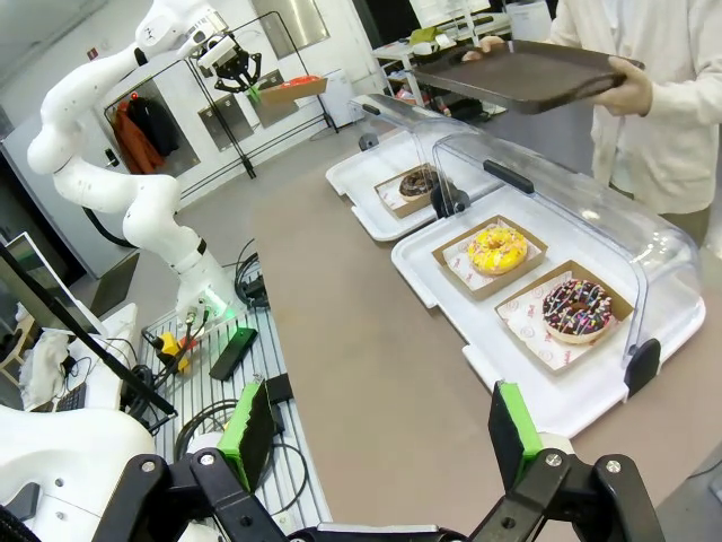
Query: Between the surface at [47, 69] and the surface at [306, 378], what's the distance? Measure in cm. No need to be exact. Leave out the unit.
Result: 419
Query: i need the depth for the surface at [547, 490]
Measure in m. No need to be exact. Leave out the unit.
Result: 0.08
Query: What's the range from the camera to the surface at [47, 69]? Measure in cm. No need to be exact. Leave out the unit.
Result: 269
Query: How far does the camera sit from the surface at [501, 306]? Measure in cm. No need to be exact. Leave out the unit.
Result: 53
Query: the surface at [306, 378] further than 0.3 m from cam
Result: yes
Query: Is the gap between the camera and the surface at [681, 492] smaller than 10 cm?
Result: no
